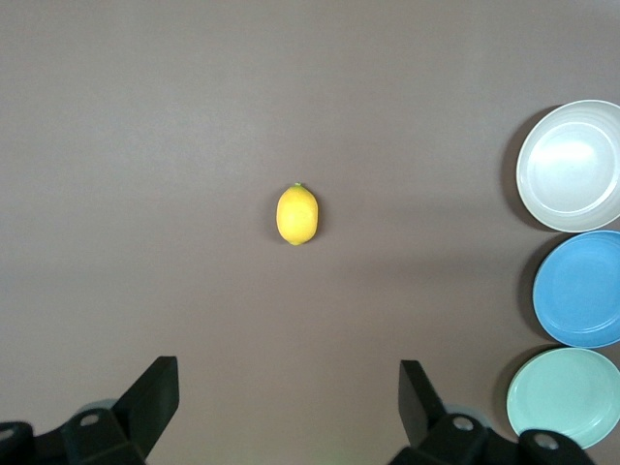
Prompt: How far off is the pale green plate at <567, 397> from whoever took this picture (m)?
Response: 0.644 m

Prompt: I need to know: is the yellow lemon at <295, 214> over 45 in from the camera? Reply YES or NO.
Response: NO

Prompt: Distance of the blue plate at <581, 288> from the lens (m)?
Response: 0.616 m

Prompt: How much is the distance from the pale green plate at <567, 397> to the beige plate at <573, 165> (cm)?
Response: 39.7 cm

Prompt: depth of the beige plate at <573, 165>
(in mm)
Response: 578 mm

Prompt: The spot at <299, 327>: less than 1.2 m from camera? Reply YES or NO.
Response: YES

